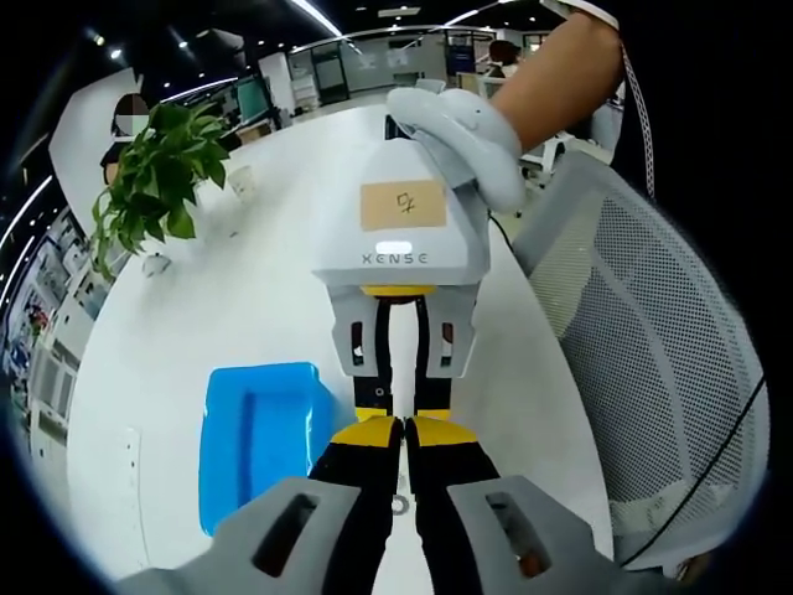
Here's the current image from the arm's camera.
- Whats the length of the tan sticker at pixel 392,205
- ~2.5 centimeters
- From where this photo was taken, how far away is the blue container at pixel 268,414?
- ~22.2 centimeters
